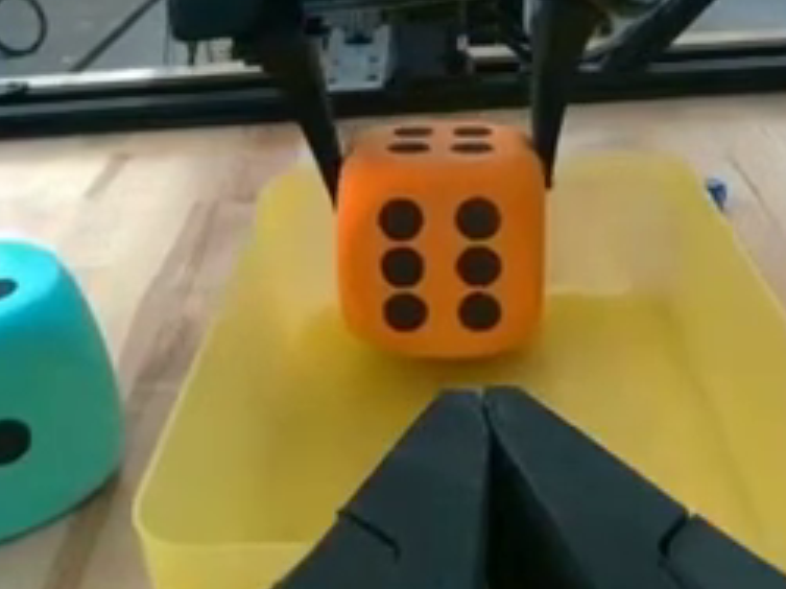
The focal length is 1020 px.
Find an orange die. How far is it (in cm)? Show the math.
Location: (439, 236)
Opposite edges: (336, 239), (546, 239)
Apparent span = 546 − 336 = 210 px
Physical span ≈ 8.1 cm
Distance = focal length × physical span ÷ apparent span = 1020 × 8.1 ÷ 210 = 39.3 cm
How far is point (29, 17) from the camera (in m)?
4.93
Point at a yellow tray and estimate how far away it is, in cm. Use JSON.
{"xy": [756, 427], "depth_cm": 34.3}
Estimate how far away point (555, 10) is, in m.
0.38
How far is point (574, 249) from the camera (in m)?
0.47
